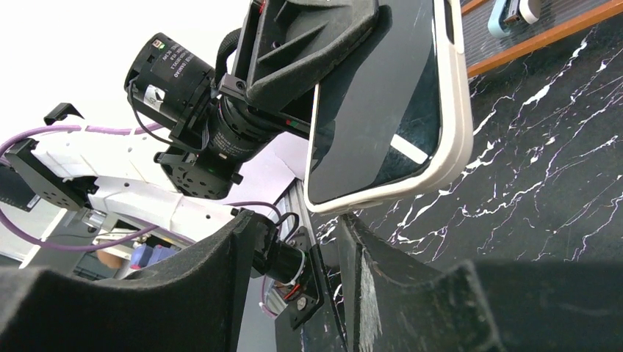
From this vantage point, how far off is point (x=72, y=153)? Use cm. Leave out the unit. 35.9
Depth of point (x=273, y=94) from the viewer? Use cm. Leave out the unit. 16.9
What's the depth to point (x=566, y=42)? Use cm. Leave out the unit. 34.3
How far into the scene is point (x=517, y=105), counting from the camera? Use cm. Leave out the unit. 35.1
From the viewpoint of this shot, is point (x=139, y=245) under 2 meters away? yes
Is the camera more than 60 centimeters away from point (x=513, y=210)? no
